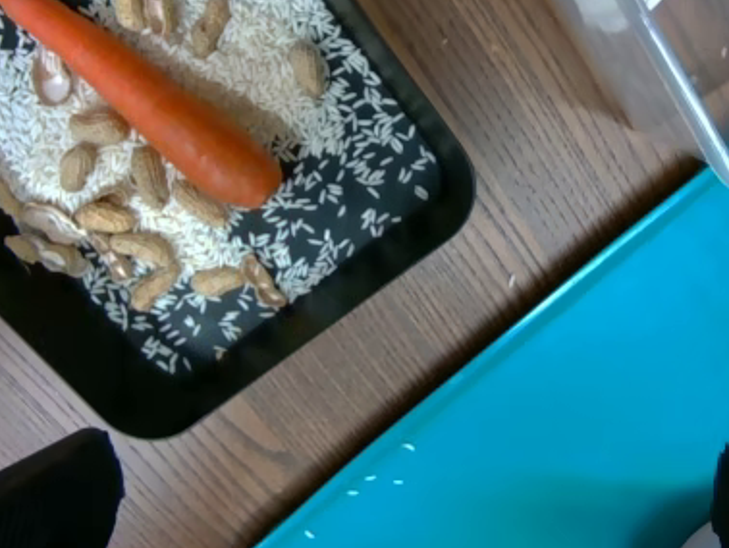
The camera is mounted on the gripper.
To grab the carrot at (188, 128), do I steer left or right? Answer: Left
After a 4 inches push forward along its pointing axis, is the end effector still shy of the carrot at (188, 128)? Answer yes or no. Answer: Yes
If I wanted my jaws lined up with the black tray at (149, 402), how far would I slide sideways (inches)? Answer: Left 4.8 inches
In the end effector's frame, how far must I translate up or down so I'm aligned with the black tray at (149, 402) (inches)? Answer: Down 4.7 inches
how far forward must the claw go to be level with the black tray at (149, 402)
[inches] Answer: 6.0 inches
